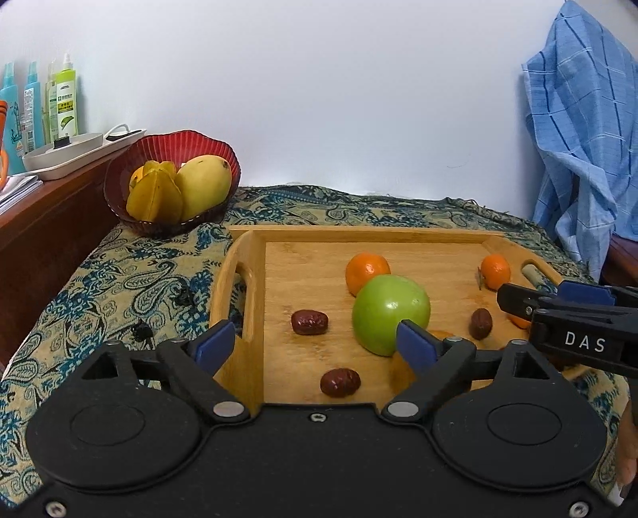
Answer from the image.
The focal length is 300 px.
estimated 3D distance, the point at (251,35) to the point at (395,75) ... 12 inches
the point at (151,256) range from camera ... 13 inches
larger camera distance the point at (174,297) or the point at (350,346) ... The point at (174,297)
the point at (395,75) camera distance ... 21 inches
closer one (the point at (174,325), the point at (251,35)) ... The point at (174,325)
range to the point at (177,256) ... 13 inches
